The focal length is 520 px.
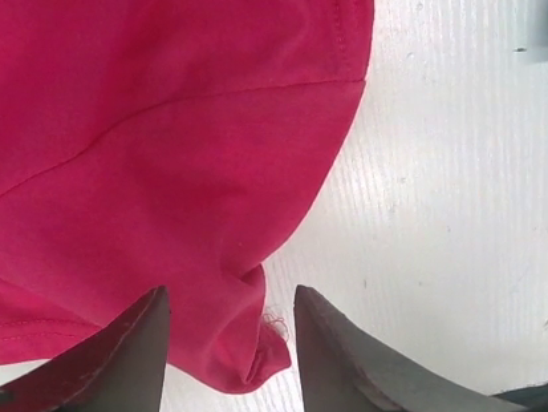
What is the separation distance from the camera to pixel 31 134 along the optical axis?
0.637 feet

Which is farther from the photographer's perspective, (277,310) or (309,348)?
(277,310)

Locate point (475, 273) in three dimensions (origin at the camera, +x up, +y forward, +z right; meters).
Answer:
(-0.033, 0.260, 0.099)

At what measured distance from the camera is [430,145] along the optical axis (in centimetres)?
23.4

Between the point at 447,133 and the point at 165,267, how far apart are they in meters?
0.135

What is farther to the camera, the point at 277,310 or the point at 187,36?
the point at 277,310

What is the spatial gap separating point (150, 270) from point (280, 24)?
107mm

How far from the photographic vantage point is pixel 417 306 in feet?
0.862

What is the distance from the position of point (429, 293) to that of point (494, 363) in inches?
2.44

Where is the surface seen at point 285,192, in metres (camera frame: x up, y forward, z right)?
(0.006, 0.222, 0.005)

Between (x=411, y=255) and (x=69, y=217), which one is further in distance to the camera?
(x=411, y=255)

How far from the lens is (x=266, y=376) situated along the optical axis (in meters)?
0.244

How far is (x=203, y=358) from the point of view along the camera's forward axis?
0.213 m

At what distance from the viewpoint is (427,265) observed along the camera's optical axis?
25.5 cm

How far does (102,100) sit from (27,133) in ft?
0.104

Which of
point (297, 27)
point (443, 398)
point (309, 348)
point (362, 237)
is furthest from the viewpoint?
point (362, 237)

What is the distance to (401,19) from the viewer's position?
214 millimetres

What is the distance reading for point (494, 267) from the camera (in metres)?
0.260

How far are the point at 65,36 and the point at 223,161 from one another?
7.6 cm

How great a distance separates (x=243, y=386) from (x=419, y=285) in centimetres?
9.9

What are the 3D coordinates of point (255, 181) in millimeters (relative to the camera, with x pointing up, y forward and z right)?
(10, 219, -8)

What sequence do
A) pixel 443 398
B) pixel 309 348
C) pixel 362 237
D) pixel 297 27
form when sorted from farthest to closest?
pixel 362 237
pixel 297 27
pixel 309 348
pixel 443 398

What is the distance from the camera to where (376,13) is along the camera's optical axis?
8.34 inches
